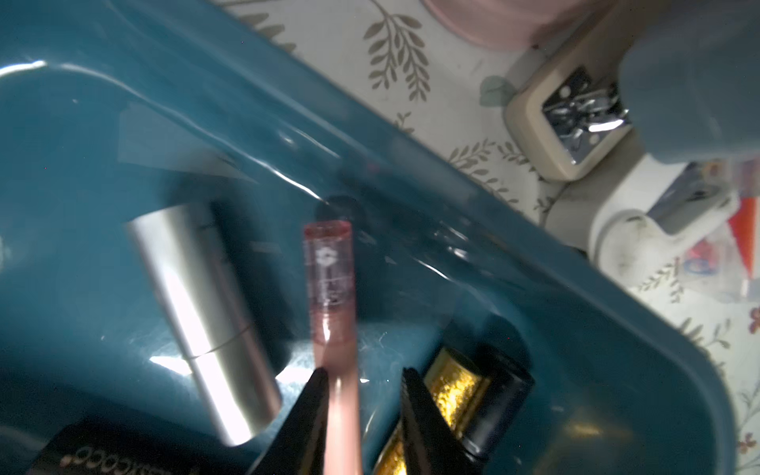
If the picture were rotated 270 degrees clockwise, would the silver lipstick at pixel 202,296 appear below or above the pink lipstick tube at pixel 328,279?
below
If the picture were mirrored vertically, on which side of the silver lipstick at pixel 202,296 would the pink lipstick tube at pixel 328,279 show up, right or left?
right
